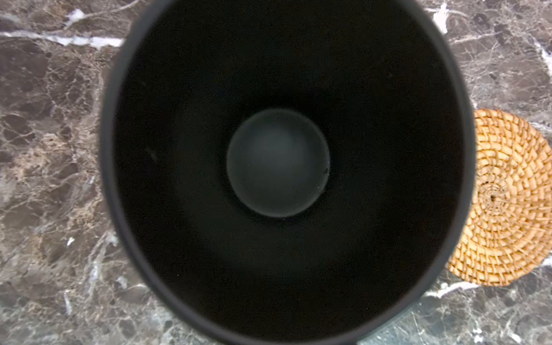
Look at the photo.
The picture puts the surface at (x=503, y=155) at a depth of 0.169 m.
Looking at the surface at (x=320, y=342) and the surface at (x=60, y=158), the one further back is the surface at (x=60, y=158).
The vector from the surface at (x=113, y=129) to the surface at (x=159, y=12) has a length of 0.028 m.
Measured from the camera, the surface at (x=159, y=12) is 0.072 m away.
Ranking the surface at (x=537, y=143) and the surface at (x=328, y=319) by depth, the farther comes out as the surface at (x=537, y=143).
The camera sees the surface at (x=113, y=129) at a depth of 0.071 m.
